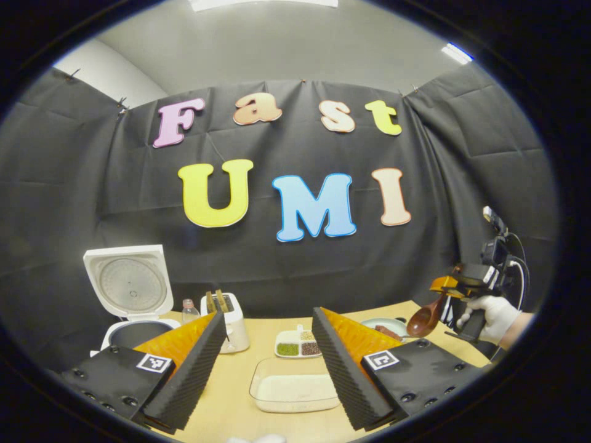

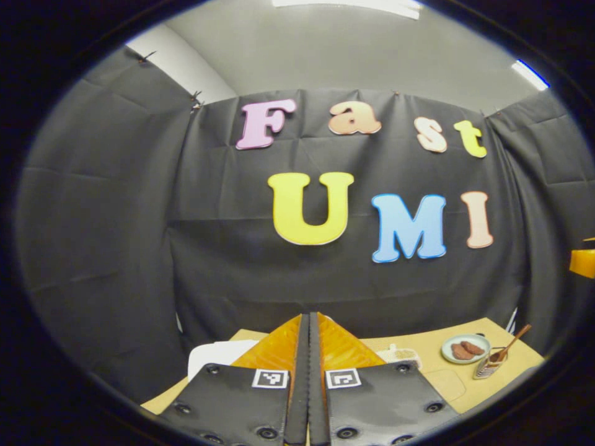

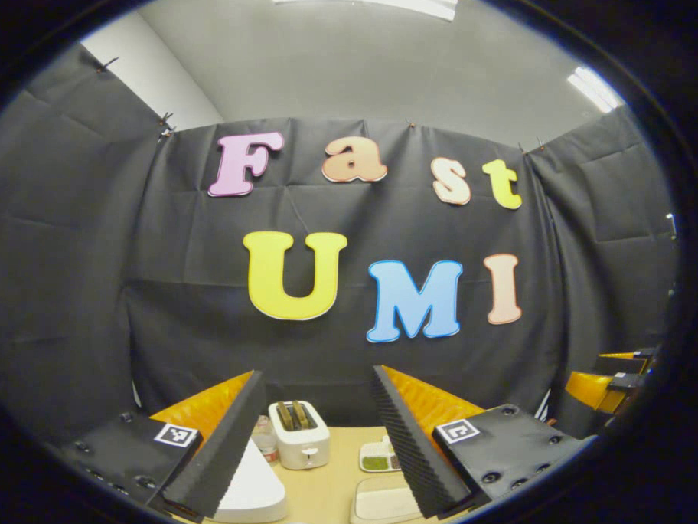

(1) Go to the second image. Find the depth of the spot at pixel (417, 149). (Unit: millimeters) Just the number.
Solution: 805
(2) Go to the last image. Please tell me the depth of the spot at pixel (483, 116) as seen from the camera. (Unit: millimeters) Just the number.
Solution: 1783
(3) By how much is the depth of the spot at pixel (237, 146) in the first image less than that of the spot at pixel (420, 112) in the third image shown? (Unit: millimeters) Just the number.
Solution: 1063
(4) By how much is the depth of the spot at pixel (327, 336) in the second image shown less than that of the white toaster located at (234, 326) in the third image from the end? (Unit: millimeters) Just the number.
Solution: 428
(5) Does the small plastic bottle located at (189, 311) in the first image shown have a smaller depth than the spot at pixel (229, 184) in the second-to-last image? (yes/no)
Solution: yes
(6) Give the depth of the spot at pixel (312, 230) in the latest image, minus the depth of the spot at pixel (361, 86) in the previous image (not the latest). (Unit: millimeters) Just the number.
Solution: -942
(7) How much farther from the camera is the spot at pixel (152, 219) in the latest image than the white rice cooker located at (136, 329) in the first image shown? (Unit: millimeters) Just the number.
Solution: 372
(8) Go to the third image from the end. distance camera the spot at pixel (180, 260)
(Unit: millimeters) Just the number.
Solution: 821
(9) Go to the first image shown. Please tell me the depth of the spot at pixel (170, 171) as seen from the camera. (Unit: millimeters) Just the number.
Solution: 823
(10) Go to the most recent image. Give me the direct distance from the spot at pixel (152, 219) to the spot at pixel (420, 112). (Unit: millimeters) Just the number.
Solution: 2457
